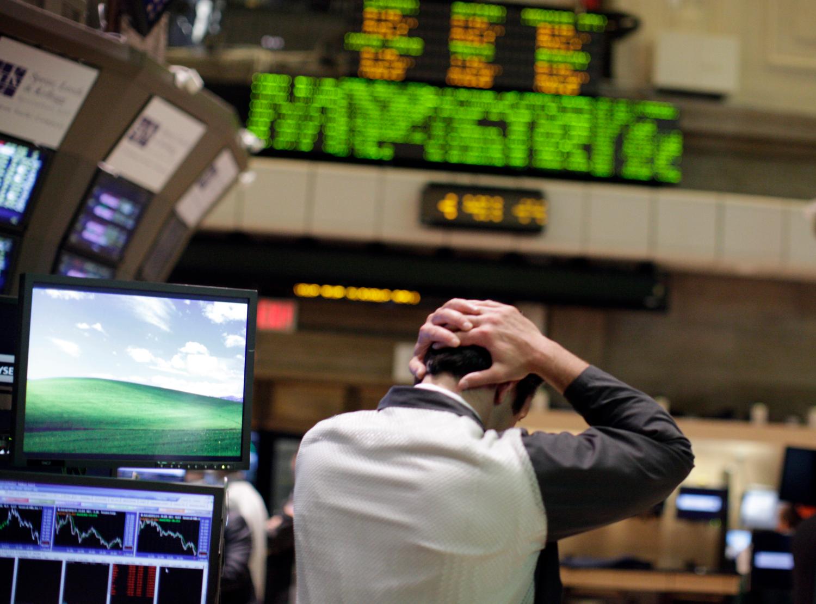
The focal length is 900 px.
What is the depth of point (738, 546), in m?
6.855
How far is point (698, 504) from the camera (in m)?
6.781
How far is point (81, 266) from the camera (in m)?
3.321
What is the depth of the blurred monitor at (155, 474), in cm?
308.2
